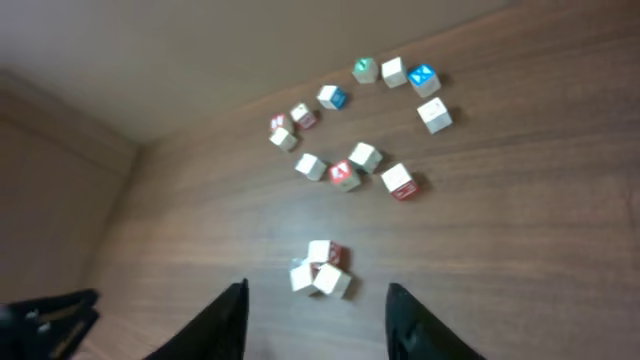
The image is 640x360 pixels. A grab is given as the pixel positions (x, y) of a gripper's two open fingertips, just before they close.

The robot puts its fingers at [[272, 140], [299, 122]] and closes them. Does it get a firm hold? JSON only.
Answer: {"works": false, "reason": "blocked"}

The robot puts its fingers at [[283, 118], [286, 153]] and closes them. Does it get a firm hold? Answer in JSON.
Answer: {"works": true}

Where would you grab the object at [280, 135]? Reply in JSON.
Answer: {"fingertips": [[289, 115], [290, 150]]}

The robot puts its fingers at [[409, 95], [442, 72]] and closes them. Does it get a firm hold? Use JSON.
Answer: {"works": true}

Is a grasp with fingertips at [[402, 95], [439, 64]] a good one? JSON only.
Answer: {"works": true}

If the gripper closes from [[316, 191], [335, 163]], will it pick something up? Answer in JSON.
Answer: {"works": false, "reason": "misses"}

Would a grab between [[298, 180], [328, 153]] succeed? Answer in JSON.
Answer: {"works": true}

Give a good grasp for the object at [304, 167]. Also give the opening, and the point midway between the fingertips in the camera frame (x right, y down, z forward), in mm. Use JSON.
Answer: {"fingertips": [[304, 182], [323, 156]], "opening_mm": 53, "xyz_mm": [-5, -16, 526]}

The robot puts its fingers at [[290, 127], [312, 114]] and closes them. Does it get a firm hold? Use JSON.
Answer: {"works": false, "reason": "blocked"}

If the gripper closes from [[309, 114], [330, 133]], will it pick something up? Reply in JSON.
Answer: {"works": false, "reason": "finger_hits_object"}

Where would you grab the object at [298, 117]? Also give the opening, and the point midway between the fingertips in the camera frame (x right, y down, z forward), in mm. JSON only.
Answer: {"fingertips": [[295, 125], [316, 108]], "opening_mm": 51, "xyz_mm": [-21, -115, 599]}

